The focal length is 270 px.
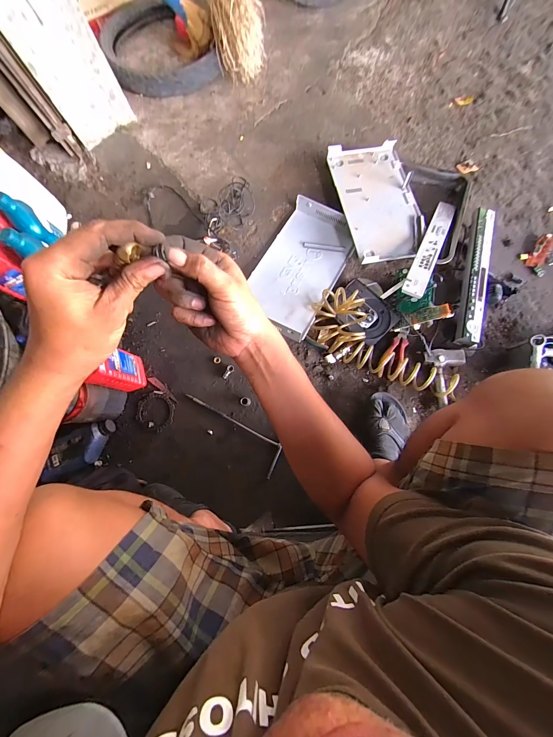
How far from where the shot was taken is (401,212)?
0.83 metres

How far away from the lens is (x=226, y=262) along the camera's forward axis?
11.59 inches

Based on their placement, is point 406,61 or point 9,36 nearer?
point 9,36

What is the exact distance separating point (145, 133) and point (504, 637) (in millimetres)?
1438

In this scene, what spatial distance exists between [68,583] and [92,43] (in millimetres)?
1326

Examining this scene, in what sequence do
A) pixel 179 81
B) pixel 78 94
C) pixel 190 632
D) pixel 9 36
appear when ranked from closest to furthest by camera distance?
pixel 190 632 < pixel 9 36 < pixel 78 94 < pixel 179 81

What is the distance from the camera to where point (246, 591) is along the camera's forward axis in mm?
366

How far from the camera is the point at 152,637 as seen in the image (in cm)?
27.2

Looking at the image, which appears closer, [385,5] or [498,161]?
[498,161]

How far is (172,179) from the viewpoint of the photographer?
92.9 cm

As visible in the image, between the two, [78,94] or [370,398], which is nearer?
[370,398]

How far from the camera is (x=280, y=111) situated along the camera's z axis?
1.01 metres

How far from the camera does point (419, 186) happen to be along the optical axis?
2.927 ft

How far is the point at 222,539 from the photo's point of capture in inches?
15.49

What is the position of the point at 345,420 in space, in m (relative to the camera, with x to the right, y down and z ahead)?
(0.186, 0.140, 0.736)

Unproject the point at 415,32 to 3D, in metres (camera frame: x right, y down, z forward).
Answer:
(0.533, -1.292, 1.054)

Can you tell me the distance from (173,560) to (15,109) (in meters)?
1.39

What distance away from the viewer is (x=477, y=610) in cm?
16.6

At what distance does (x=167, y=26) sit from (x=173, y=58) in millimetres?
159

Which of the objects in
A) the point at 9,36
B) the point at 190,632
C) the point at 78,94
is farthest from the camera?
the point at 78,94

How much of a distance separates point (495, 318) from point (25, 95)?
5.118 feet

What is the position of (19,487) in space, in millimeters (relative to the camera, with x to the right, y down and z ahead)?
(-211, 97, 224)

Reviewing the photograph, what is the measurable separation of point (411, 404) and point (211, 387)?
0.56 metres
